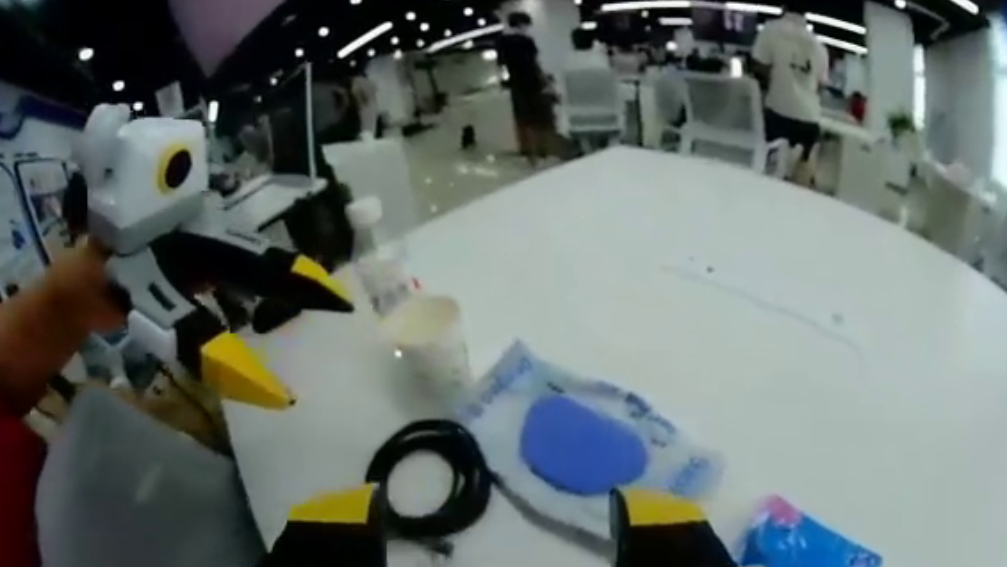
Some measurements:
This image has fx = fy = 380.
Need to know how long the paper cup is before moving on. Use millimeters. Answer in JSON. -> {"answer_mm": 95}
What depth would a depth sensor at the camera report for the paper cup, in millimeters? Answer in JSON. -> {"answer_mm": 328}
